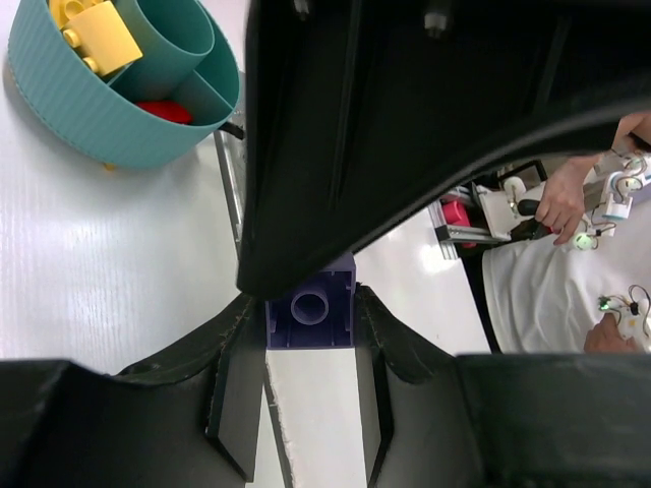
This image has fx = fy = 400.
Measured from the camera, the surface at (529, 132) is 7.5 centimeters away.
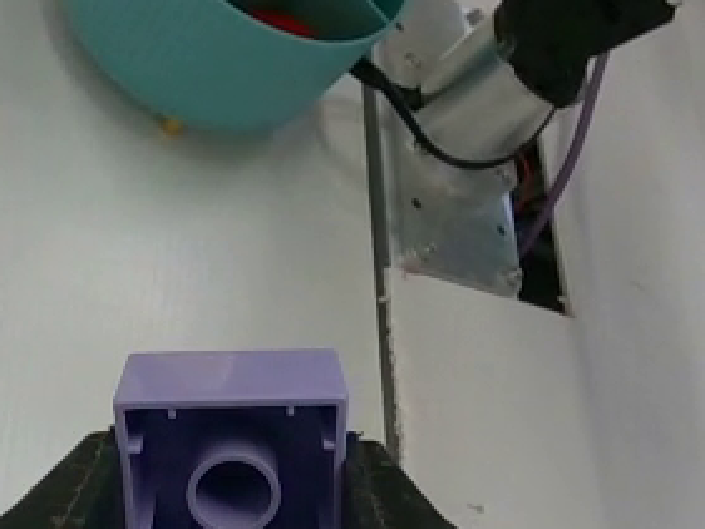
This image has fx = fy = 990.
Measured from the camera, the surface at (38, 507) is 10.9 centimeters away.
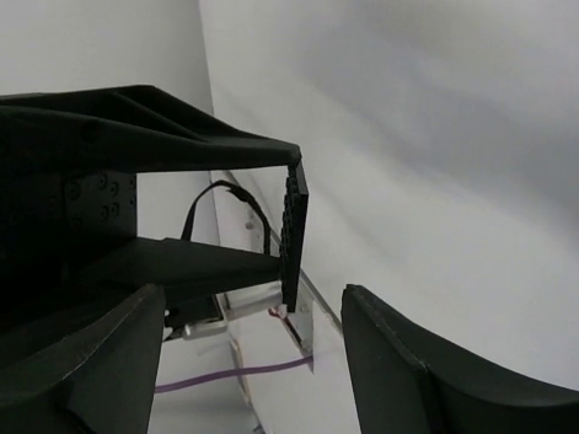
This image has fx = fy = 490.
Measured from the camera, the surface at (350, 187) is 39.0 centimeters away.
